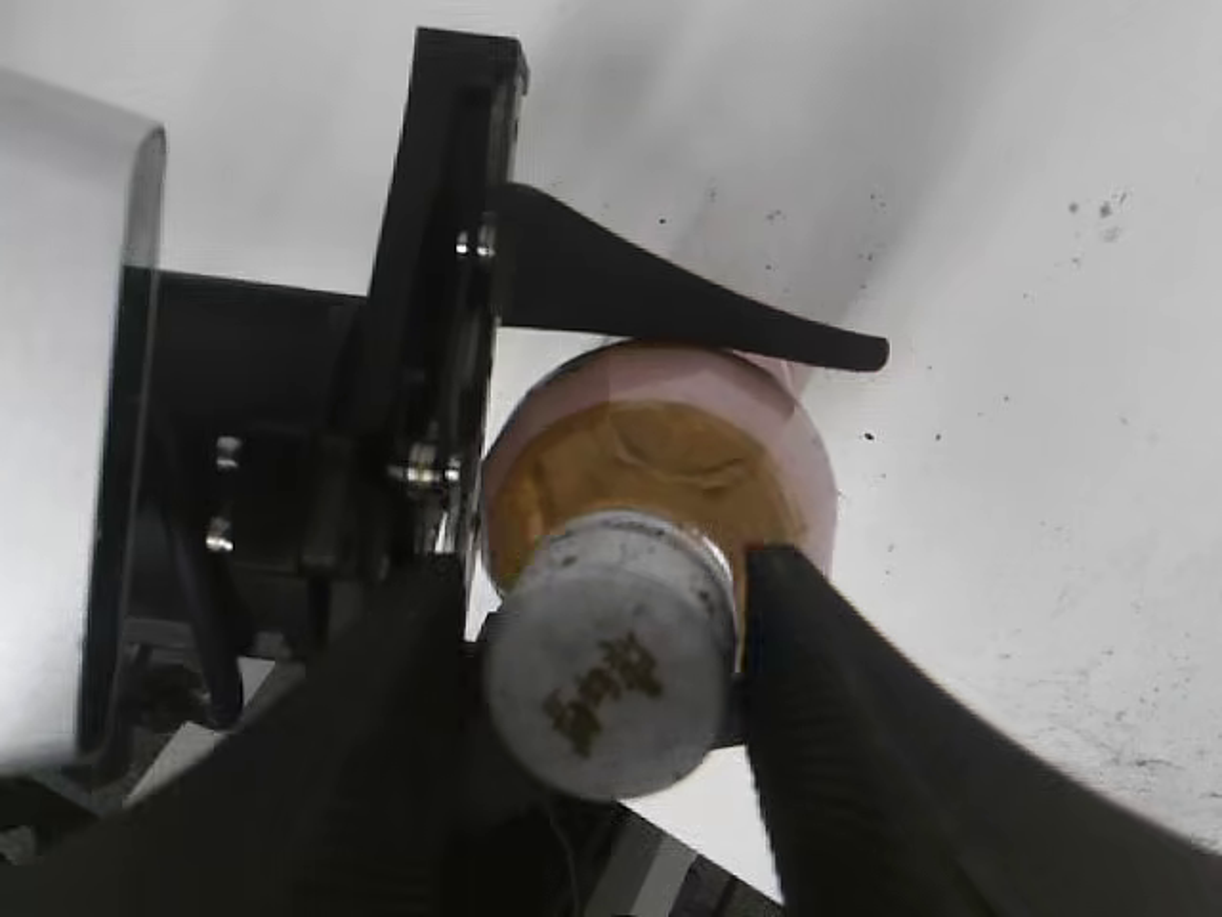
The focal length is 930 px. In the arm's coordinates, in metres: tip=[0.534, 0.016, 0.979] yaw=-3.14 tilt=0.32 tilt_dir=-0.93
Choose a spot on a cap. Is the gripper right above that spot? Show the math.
Cap: at (611, 671)
Where the gripper would land: (606, 620)
Gap right in the picture ≈ 0.003 m
Gap up in the picture ≈ 0.000 m
Picture right, in the arm's axes = (cos(yaw), sin(yaw)) = (cos(-3.14), sin(-3.14)) = (-1.000, -0.002)
Picture up, in the arm's axes = (-sin(yaw), cos(yaw)) = (0.002, -1.000)
Move = gap right · picture right + gap up · picture up = 0.003 · (-1.000, -0.002) + 0.000 · (0.002, -1.000) = (-0.003, 0.000) m
New position = tip + move = (0.534, 0.016) + (-0.003, 0.000) = (0.531, 0.016) m
Length of the move = √((-0.003)² + 0.000²) = 0.003 m
Lined up (within 0.02 m)? 0.003 < 0.02, so yes
